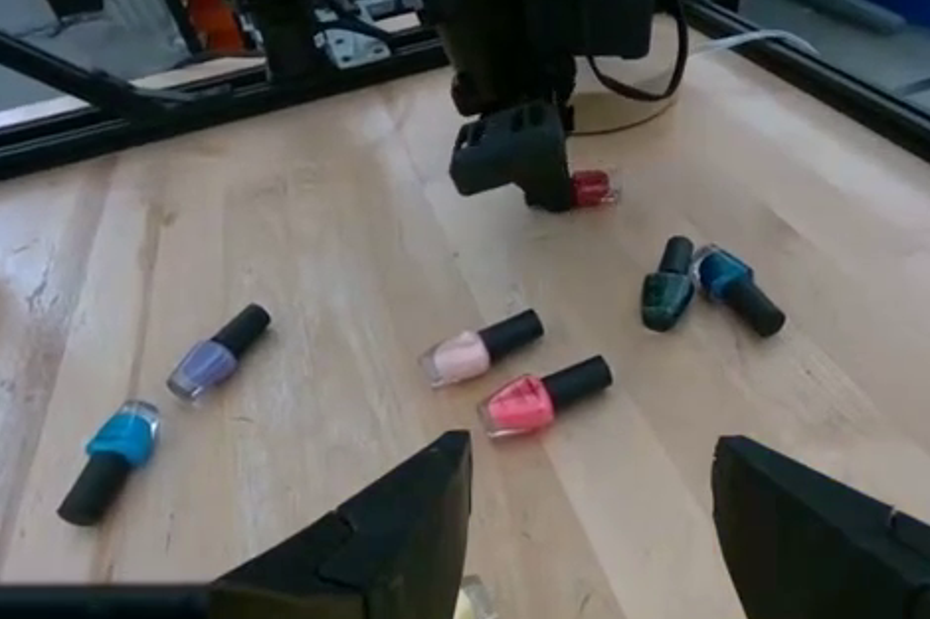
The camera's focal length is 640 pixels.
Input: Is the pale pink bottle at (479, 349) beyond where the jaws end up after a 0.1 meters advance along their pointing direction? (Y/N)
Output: Y
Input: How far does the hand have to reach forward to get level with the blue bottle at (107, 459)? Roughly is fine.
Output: The blue bottle at (107, 459): 15 centimeters.
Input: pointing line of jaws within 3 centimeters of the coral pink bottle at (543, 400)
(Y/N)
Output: N
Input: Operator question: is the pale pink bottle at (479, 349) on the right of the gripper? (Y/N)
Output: N
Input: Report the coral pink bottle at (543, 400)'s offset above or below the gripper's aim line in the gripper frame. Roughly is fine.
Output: The gripper should go 7 centimeters down.
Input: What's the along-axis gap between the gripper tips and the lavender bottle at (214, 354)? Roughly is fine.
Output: 21 centimeters ahead.
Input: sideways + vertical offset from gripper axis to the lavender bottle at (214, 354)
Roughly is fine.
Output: To center the lavender bottle at (214, 354) on the tool axis, the gripper moves 17 centimeters left and 6 centimeters down.
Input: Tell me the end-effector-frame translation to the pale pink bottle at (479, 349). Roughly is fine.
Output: Shift 3 centimeters left, 5 centimeters down and 19 centimeters forward.
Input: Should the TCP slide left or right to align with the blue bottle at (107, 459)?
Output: Easy: left.
